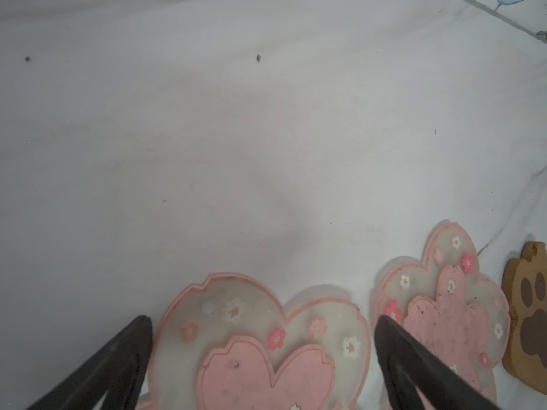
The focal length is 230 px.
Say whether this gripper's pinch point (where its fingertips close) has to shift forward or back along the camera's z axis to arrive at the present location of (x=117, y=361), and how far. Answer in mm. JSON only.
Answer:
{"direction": "back", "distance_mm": 22}

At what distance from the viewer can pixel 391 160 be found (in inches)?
6.46

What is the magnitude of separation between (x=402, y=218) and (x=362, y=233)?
0.038 metres

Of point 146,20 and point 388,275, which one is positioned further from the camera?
point 388,275

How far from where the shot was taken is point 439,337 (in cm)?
17.3

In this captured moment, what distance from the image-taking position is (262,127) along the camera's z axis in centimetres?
12.4

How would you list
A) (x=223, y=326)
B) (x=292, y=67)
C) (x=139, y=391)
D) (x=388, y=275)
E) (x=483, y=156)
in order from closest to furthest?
(x=139, y=391)
(x=223, y=326)
(x=292, y=67)
(x=388, y=275)
(x=483, y=156)

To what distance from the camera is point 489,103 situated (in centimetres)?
22.2

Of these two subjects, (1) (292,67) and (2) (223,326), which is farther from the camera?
(1) (292,67)

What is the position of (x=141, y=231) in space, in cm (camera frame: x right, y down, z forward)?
(-5.7, 1.0, 9.8)

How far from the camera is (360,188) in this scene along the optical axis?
15.1 cm

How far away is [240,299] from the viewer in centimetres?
11.4

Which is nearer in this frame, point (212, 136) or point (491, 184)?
point (212, 136)

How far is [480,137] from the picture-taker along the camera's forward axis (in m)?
0.213

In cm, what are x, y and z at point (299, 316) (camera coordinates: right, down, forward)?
(1.4, 5.6, 12.7)

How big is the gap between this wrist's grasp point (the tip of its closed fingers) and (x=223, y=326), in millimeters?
25

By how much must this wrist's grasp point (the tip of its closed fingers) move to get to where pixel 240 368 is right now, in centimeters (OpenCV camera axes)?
(-1.2, 2.5, 1.7)

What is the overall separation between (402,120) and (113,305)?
20.2 centimetres

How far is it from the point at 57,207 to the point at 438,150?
0.786 ft

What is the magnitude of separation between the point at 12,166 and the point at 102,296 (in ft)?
0.184

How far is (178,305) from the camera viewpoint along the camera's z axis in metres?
0.102

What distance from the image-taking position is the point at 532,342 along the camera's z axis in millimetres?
219

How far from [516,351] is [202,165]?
29.1 cm

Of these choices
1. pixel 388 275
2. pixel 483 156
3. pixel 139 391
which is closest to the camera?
pixel 139 391

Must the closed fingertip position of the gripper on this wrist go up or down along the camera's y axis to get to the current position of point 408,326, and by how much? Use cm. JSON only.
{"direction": "down", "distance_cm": 2.7}

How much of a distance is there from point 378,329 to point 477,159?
19.5 centimetres

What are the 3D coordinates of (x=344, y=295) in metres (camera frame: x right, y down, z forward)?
(0.042, 0.050, 0.141)
